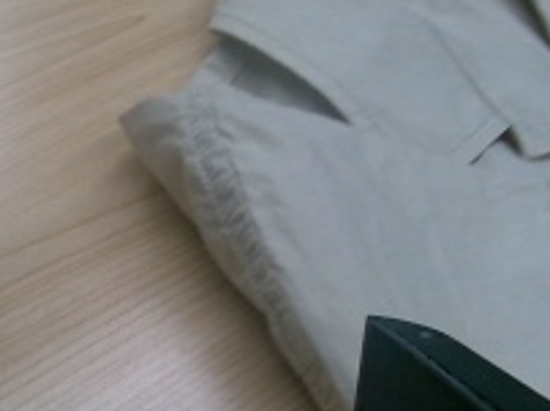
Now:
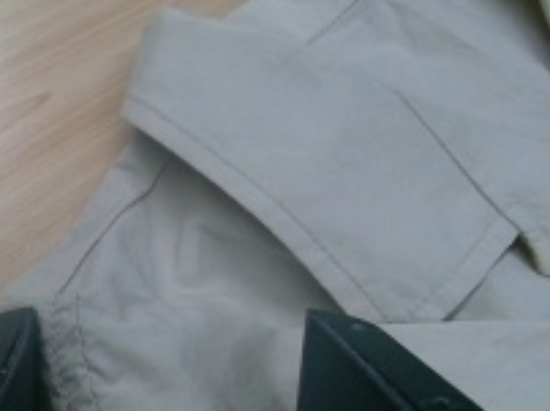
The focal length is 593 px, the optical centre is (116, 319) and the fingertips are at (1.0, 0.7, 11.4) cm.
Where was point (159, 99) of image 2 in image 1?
[245, 13]
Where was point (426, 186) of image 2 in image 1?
[443, 86]
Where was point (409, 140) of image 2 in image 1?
[432, 53]
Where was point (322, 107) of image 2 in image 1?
[370, 22]
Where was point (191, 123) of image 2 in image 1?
[271, 29]
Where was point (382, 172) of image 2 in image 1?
[412, 71]
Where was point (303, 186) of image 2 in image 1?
[354, 73]
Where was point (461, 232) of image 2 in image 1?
[467, 119]
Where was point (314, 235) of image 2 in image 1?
[362, 106]
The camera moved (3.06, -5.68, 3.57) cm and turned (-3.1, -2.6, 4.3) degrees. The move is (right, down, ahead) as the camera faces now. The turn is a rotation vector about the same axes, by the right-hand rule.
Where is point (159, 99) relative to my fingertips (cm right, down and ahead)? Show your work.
Match in image 1: (245, 13)
Lens distortion: small
With the camera's turn undone = (245, 13) rotated by (3.1, 2.6, -4.3) degrees = (252, -43)
Parallax in y = -43 − 99 = -142 px
Pixels from centre = -43 − 319 = -362 px
Depth = (focal length × move down − pixels from centre × move ahead) / parallax = (593 × (-5.68) − (-362) × 3.57) / (-142) = (-3368.24 − (-1292.34)) / (-142) = -2075.9 / (-142) = 14.6 cm
Right of the camera = (x − centre x) × depth / focal length = (159 − 116) × 14.6 / 593 = 1.1 cm
Down from the camera = (y − centre y) × depth / focal length = (99 − 319) × 14.6 / 593 = -5.4 cm
Offset = (right, down, depth) − fingertips = (1.1, -5.4, 14.6) − (1.0, 0.7, 11.4) = (0.1, -6.1, 3.2) cm
Between the fingers? no
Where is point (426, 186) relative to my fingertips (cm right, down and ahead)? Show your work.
Match in image 1: (443, 86)
Lens distortion: small
With the camera's turn undone = (443, 86) rotated by (3.1, 2.6, -4.3) degrees = (467, 15)
Parallax in y = 15 − 186 = -171 px
Pixels from centre = 15 − 319 = -304 px
Depth = (focal length × move down − pixels from centre × move ahead) / parallax = (593 × (-5.68) − (-304) × 3.57) / (-171) = (-3368.24 − (-1085.28)) / (-171) = -2282.96 / (-171) = 13.4 cm
Right of the camera = (x − centre x) × depth / focal length = (426 − 116) × 13.4 / 593 = 7.0 cm
Down from the camera = (y − centre y) × depth / focal length = (186 − 319) × 13.4 / 593 = -3.0 cm
Offset = (right, down, depth) − fingertips = (7.0, -3.0, 13.4) − (1.0, 0.7, 11.4) = (6.0, -3.7, 2.0) cm
Between the fingers? no
